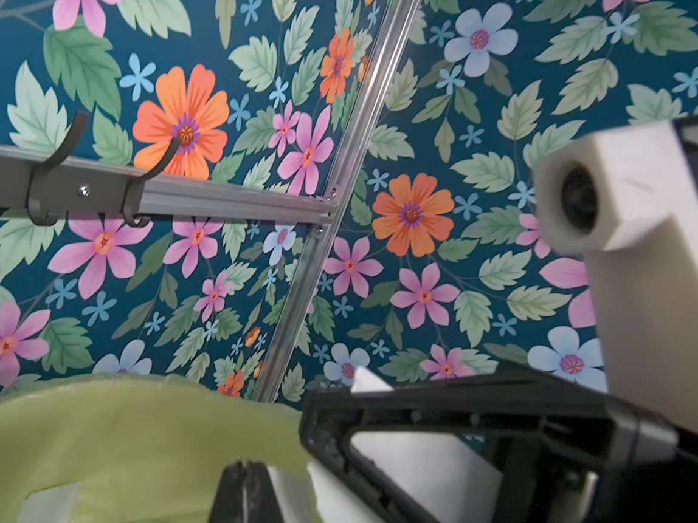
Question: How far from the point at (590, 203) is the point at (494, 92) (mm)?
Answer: 550 mm or so.

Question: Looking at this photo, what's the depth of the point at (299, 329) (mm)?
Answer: The camera is 754 mm from the point at (299, 329).

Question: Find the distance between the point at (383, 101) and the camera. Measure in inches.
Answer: It's about 26.6 in away.

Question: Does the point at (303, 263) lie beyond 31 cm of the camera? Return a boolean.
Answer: True

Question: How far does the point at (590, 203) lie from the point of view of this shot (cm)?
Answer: Estimated at 13.3 cm.

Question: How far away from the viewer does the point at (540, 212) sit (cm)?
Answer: The camera is 15.1 cm from the point at (540, 212).

